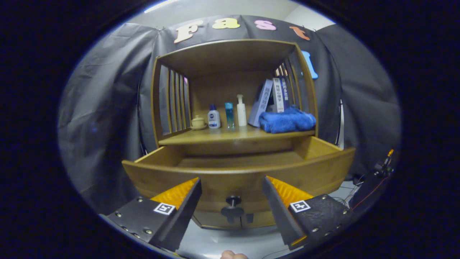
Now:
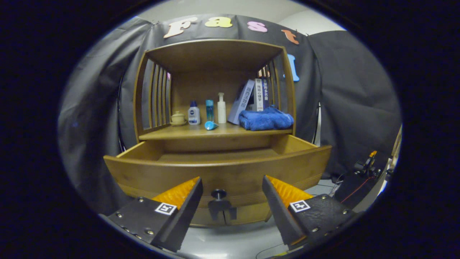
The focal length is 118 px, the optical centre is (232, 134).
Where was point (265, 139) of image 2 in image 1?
[286, 142]
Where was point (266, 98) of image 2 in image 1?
[286, 98]
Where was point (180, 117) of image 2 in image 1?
[200, 121]
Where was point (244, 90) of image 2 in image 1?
[263, 90]
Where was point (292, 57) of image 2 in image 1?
[307, 54]
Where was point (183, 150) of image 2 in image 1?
[204, 153]
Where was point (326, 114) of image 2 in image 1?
[348, 112]
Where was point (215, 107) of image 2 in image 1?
[234, 109]
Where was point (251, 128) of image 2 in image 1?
[271, 131]
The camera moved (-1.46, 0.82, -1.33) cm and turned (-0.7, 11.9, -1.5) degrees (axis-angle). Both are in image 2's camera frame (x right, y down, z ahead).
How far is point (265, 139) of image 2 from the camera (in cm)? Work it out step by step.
Same point in image 1: (286, 142)
Lens distortion: small
Without the rotation = (286, 142) rotated by (0.7, -11.9, 1.5) degrees = (258, 141)
Disparity in x = 258 − 265 = -7 px, too small to triangulate
Depth ≈ 52.6 cm
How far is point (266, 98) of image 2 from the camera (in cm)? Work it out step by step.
Same point in image 1: (286, 98)
Lens distortion: too large to triangulate
Depth ≈ 52.3 cm
